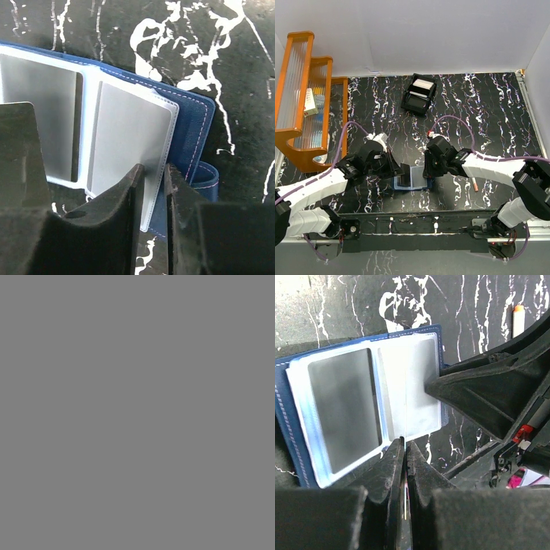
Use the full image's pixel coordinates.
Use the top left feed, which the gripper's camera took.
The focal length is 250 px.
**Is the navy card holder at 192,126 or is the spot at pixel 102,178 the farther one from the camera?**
the spot at pixel 102,178

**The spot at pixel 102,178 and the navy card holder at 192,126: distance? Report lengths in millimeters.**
about 82 mm

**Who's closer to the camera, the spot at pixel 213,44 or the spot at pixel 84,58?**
the spot at pixel 213,44

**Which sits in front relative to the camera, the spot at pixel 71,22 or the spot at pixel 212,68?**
the spot at pixel 212,68

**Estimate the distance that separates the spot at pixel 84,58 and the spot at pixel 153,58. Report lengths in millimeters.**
about 44 mm

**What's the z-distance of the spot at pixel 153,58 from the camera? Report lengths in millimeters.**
about 143 mm

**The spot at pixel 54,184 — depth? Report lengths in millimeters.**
about 228 mm

